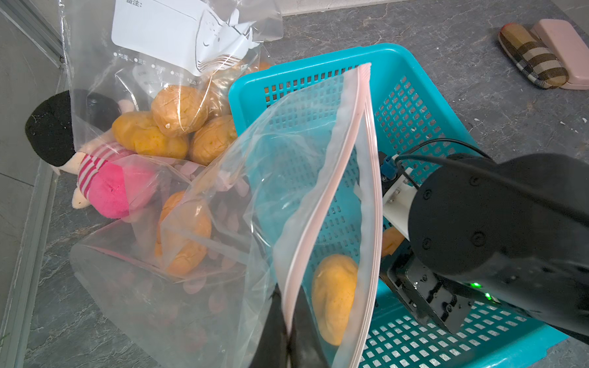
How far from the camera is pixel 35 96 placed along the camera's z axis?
0.399 m

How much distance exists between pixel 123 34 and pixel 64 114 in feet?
0.466

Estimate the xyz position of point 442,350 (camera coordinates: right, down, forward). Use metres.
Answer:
(0.131, 0.139, 0.204)

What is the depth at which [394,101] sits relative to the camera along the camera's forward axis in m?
0.341

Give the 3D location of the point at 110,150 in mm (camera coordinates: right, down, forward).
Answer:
(-236, -40, 276)

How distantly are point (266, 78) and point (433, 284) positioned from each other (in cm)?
27.6

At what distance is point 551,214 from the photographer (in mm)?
81

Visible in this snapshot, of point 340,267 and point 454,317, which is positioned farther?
point 340,267

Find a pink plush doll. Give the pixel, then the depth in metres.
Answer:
(111, 189), 0.272 metres

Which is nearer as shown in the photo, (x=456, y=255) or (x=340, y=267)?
(x=456, y=255)

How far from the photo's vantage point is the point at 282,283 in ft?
0.267

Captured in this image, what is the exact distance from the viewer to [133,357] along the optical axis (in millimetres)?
260

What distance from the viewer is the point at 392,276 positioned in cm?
20.9

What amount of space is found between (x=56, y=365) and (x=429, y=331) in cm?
41.4

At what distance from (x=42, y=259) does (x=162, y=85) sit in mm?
283

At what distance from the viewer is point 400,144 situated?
0.344m

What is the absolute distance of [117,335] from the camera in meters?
0.267

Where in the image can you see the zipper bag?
[214,295]

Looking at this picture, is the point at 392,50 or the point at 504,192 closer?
the point at 504,192
